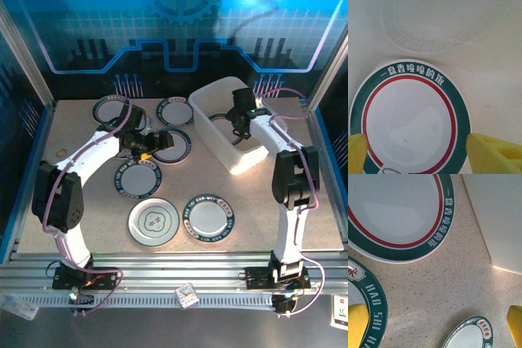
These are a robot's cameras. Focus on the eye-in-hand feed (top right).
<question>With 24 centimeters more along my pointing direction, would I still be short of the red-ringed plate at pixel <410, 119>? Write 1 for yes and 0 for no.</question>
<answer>0</answer>
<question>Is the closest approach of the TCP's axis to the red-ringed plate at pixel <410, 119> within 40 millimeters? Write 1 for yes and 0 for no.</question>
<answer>0</answer>
